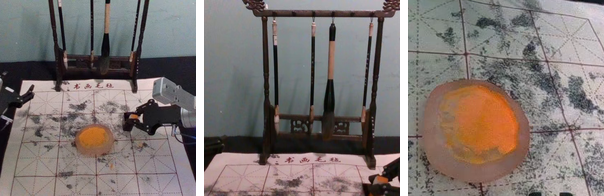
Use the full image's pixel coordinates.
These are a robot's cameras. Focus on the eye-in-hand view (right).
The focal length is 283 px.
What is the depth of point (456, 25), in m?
0.331
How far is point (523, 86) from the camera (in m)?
0.313
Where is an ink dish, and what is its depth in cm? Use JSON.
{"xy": [434, 129], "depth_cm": 23.6}
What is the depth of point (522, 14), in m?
0.389
